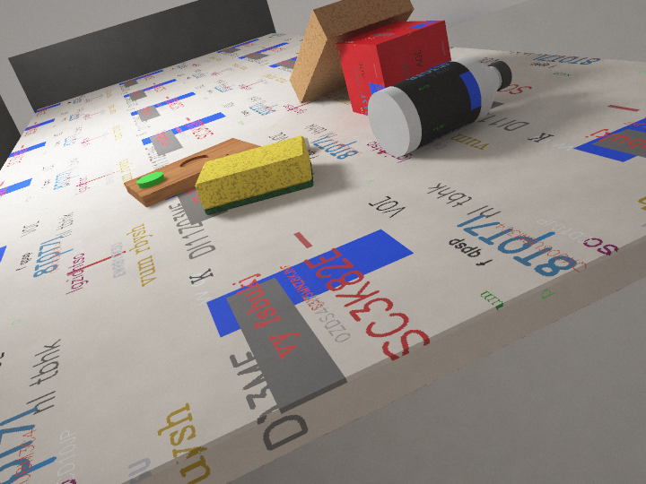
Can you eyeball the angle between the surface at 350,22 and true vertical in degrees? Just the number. 31
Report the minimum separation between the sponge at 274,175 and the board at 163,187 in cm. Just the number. 4.4
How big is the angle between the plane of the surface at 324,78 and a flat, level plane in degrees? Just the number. 31
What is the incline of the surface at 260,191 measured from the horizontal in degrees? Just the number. 87
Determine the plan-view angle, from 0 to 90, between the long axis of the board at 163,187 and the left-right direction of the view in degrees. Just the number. 32
